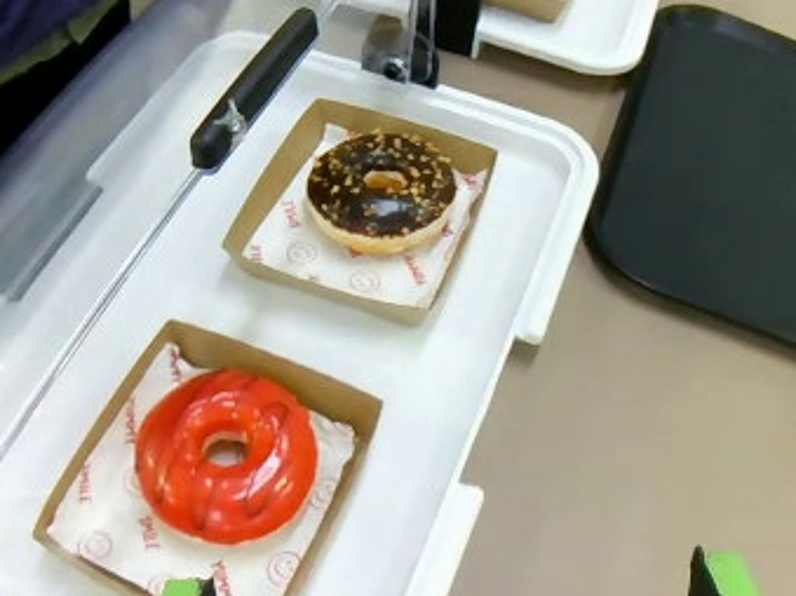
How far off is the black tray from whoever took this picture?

around 58.9 centimetres

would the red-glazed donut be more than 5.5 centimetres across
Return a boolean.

true

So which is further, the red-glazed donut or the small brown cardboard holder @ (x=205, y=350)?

the small brown cardboard holder

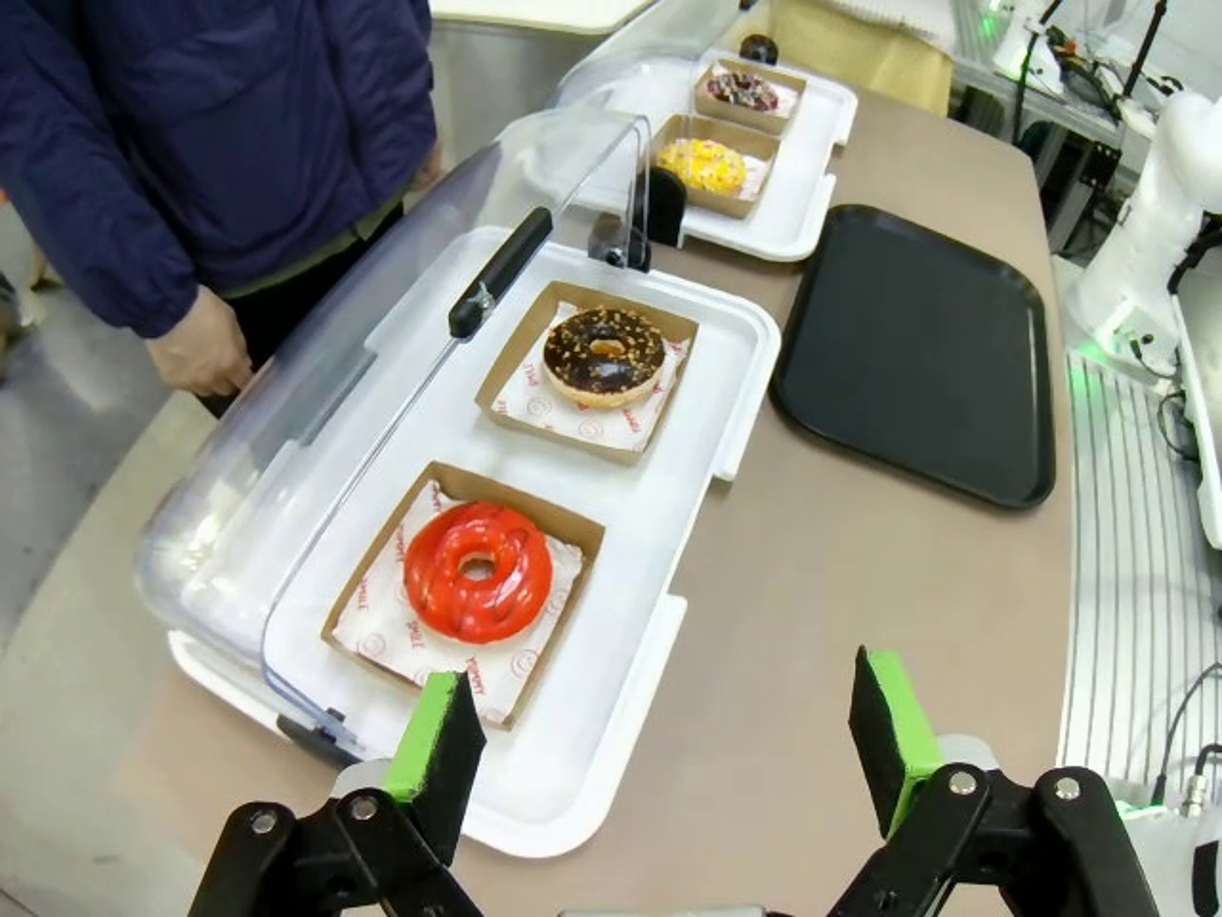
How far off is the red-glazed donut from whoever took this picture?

around 39.5 centimetres

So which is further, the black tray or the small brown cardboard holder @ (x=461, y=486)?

the black tray

